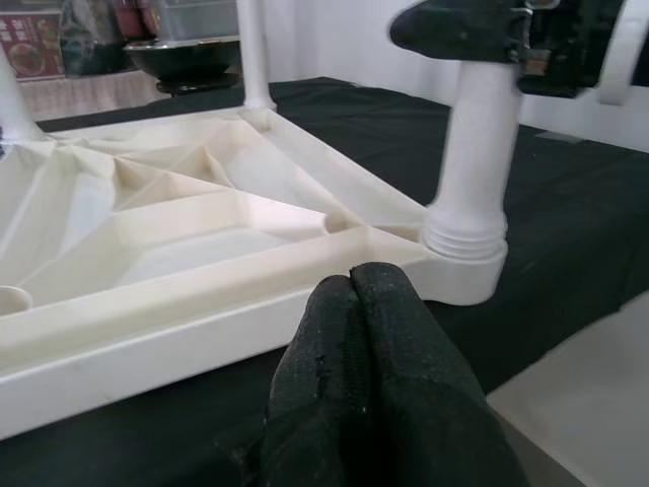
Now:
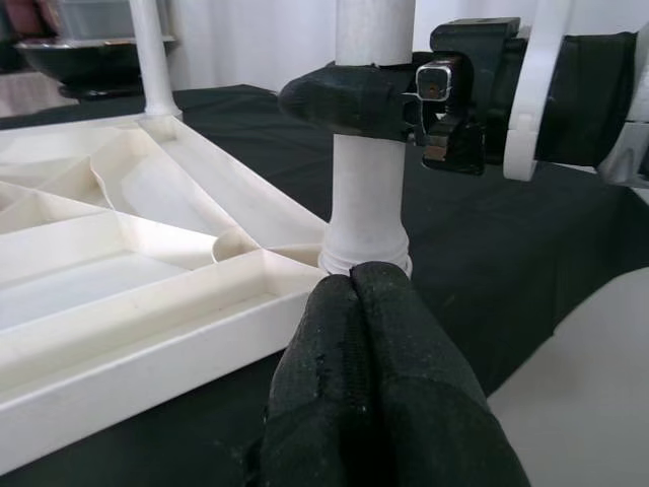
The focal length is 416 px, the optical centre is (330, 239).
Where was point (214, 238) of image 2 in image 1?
[323, 214]
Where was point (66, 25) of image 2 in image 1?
[166, 28]
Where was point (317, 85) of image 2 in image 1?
moved
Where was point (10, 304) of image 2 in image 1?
[160, 262]
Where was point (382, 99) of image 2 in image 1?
moved
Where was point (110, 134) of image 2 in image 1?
[214, 124]
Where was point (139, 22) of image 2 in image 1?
[242, 23]
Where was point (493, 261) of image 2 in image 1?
[580, 244]
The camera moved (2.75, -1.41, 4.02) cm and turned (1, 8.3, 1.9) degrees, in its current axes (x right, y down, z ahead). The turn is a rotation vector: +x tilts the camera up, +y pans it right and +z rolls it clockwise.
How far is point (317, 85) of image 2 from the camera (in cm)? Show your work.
Same point in image 1: it moved, so can't triangulate
Depth ≈ 17.6 cm
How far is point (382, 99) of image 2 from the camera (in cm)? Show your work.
Same point in image 1: it moved, so can't triangulate
Depth ≈ 17.1 cm
